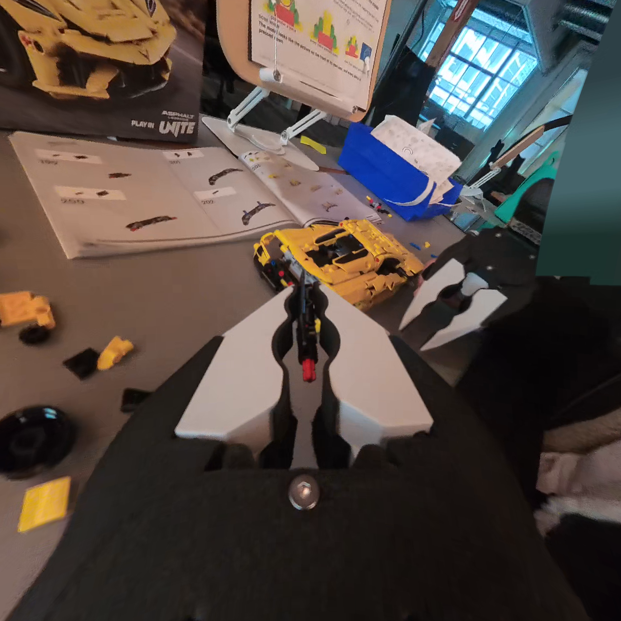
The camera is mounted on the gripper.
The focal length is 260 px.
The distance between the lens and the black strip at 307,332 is 12 cm.
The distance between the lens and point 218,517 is 5 cm.
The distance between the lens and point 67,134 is 31 cm.
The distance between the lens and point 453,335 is 28 cm.
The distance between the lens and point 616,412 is 26 cm.
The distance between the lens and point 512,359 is 37 cm.
